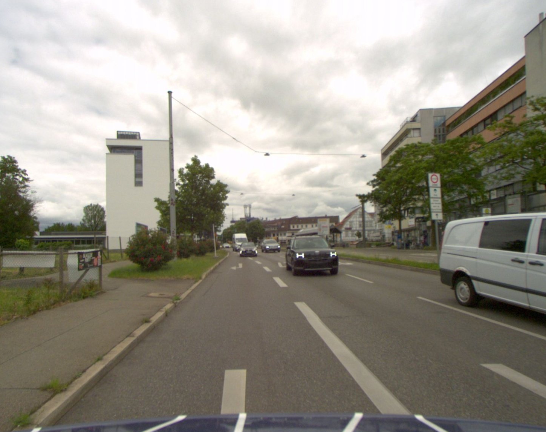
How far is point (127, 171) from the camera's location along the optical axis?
72.4m

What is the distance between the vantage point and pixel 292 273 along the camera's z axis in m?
16.0

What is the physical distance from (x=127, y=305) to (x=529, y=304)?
8.20 meters

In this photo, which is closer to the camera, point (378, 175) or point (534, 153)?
point (534, 153)

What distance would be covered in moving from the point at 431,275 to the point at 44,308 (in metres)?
9.04

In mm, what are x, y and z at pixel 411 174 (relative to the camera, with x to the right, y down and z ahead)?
(14768, -4412, 39412)

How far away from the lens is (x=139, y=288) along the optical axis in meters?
11.6

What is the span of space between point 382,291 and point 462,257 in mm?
3302

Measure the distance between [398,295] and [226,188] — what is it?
22.6 metres

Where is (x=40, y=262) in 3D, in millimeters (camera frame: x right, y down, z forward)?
(-7379, 1453, 10114)

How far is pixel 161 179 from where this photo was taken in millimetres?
74080

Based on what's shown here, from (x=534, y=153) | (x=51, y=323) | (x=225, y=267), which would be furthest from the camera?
(x=534, y=153)

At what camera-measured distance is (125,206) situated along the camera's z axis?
71534mm

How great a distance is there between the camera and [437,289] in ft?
27.8

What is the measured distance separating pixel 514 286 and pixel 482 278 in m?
0.79

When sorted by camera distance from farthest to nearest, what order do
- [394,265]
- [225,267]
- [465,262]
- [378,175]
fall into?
1. [378,175]
2. [225,267]
3. [394,265]
4. [465,262]

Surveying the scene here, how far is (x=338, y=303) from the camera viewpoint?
28.7 feet

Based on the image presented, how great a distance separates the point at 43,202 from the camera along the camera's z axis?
4704 centimetres

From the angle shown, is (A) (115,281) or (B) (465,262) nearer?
(B) (465,262)

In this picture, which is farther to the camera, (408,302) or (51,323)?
(408,302)

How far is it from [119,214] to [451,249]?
73.2 meters

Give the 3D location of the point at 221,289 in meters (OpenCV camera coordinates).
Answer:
(-1.83, 2.56, 11.54)

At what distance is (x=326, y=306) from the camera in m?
8.41
